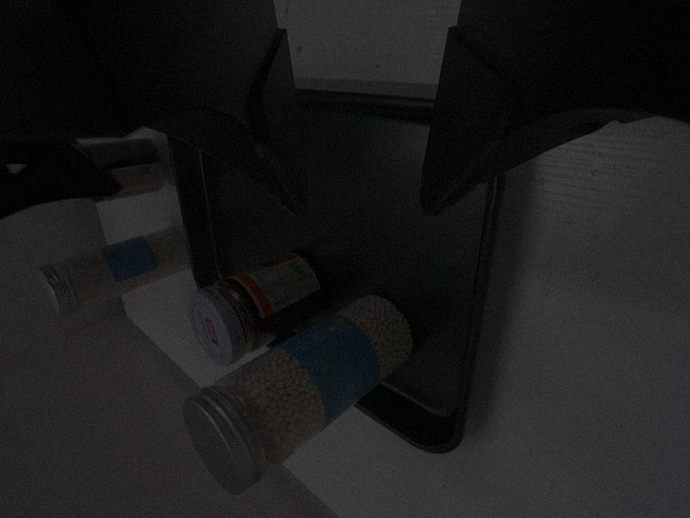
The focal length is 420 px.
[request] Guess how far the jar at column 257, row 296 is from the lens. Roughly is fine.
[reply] 31 centimeters.
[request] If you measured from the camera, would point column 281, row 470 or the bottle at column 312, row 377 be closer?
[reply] The bottle at column 312, row 377.
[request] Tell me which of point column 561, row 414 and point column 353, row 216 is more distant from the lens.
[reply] Point column 353, row 216.
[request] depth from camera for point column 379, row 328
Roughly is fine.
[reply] 29 centimeters.
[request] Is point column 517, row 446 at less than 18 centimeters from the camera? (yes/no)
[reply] No.
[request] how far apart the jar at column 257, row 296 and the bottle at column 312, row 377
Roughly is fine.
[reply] 9 centimeters.
